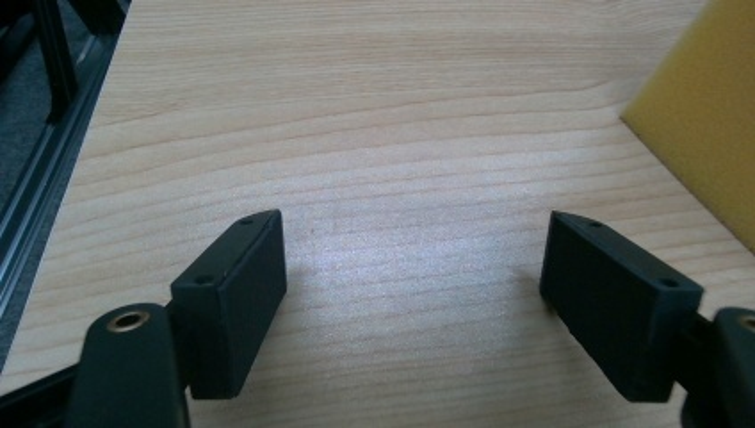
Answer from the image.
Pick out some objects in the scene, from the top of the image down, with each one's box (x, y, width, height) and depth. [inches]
- yellow sponge: [623, 0, 132, 251], 4.4 in
- black metal frame: [0, 0, 125, 317], 43.1 in
- black metal frame: [540, 212, 215, 216], 2.9 in

